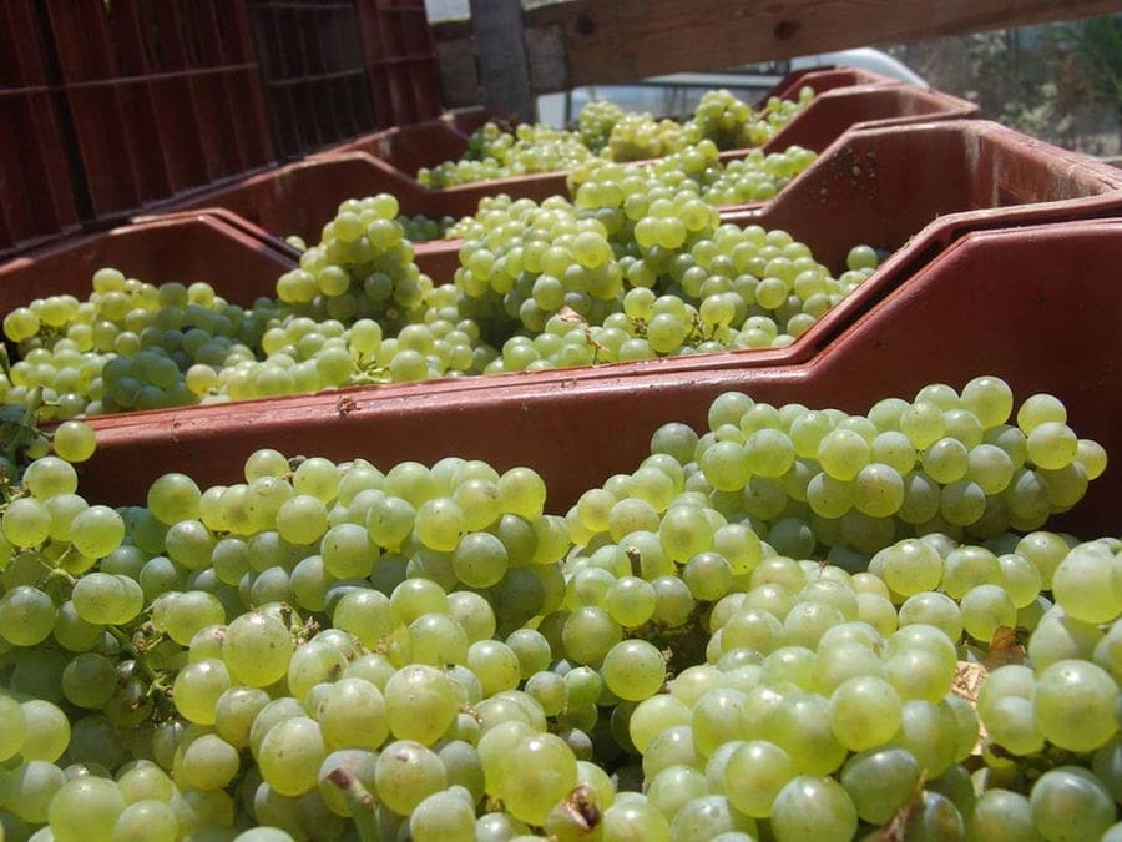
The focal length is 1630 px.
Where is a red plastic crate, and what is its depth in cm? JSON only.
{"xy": [546, 183], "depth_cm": 101.1}
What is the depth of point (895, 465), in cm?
58.3
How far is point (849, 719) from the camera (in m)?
0.488
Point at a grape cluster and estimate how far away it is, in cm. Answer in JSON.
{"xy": [638, 276], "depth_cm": 76.2}
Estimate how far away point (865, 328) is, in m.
0.629
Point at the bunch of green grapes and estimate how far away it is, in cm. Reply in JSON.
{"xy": [509, 155], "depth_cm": 119.6}
